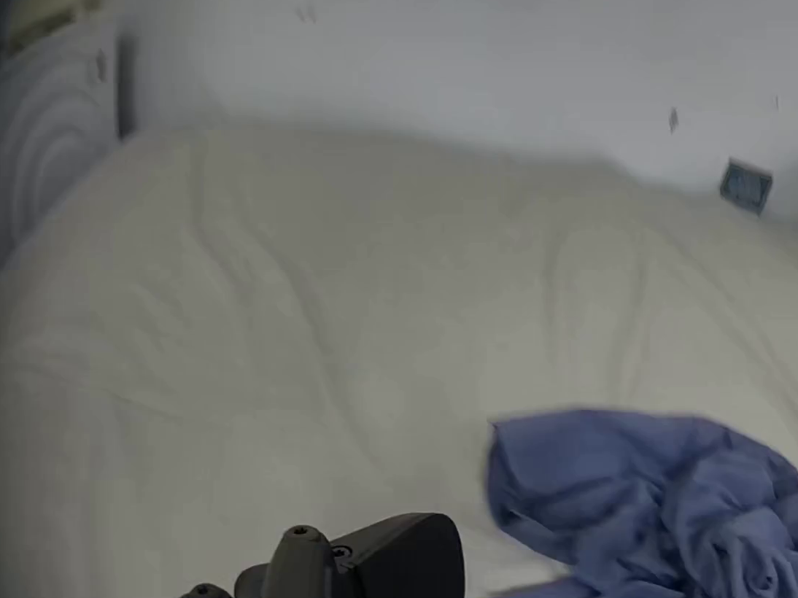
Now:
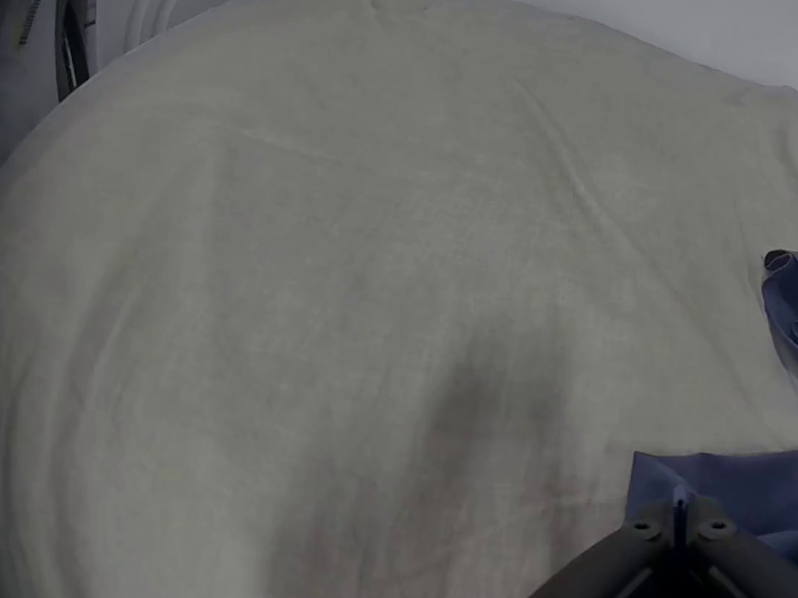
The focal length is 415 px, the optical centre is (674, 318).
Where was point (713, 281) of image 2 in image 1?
[437, 462]
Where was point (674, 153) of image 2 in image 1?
[424, 325]
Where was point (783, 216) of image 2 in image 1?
[522, 359]
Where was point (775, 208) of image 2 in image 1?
[515, 353]
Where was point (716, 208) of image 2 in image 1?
[452, 380]
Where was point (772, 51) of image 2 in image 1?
[574, 122]
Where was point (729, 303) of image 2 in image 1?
[449, 479]
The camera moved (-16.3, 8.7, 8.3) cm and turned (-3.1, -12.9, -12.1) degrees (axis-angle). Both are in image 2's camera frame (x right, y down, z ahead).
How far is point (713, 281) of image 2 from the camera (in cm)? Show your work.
Match in image 1: (437, 462)
Lens distortion: too large to triangulate
Depth ≈ 24.8 cm
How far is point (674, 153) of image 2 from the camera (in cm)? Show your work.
Match in image 1: (424, 325)
Lens distortion: too large to triangulate
Depth ≈ 35.1 cm
